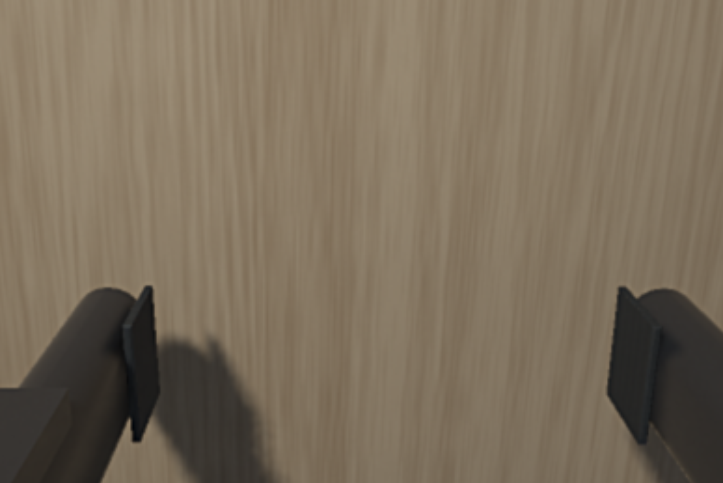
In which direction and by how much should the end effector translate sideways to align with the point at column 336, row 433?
Roughly 0.3 inches to the left for the point at column 336, row 433.
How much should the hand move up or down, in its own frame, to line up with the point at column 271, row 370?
Move 0.6 inches down.
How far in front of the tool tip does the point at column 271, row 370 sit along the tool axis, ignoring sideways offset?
0.6 inches in the pointing direction.
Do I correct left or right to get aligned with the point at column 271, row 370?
For the point at column 271, row 370, it's left.
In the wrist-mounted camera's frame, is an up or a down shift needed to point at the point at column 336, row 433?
Head down to aim at the point at column 336, row 433.
